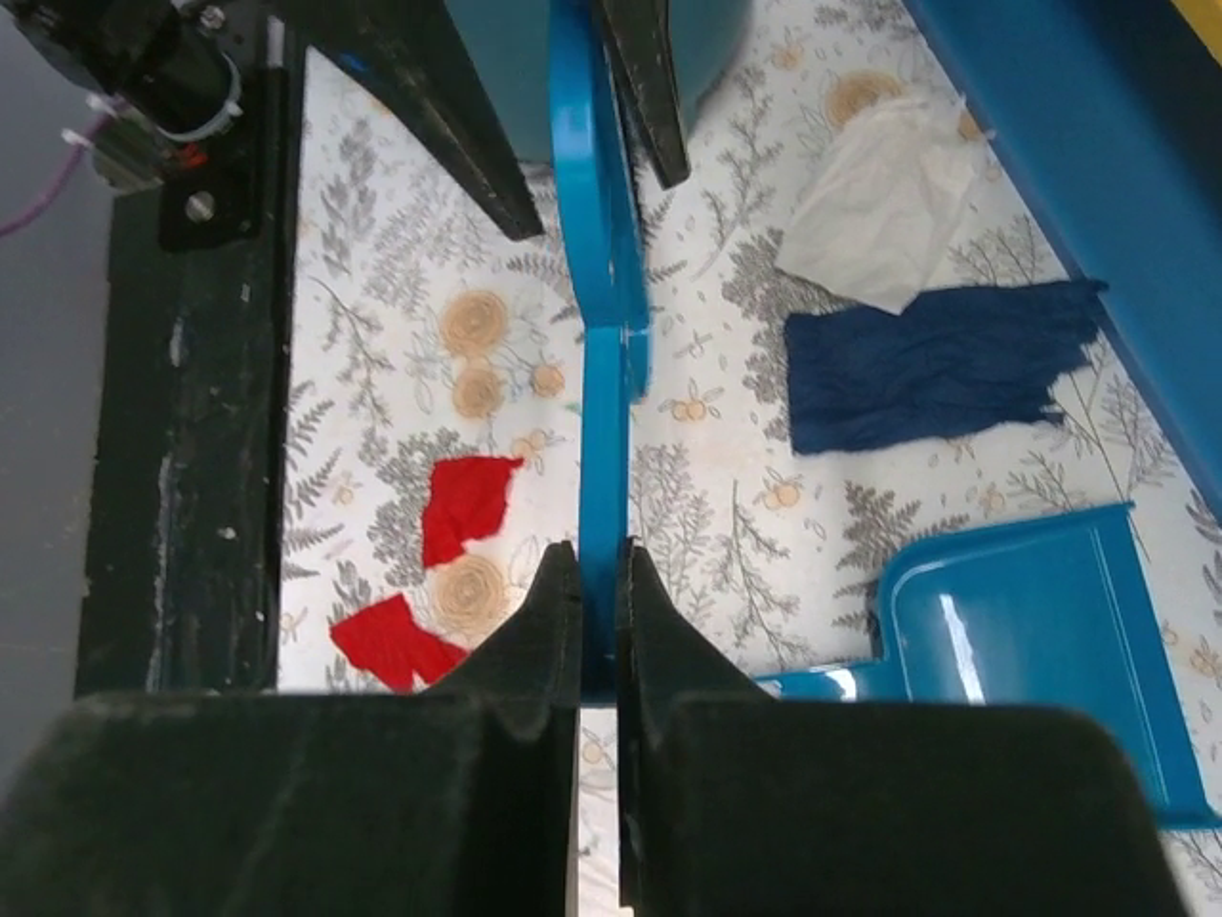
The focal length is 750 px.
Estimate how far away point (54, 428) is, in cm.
46.5
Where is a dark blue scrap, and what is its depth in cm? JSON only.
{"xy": [969, 362], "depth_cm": 33.6}
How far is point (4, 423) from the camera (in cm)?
47.6
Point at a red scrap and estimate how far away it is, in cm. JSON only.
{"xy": [468, 488], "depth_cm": 38.8}
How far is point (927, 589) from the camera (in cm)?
32.7
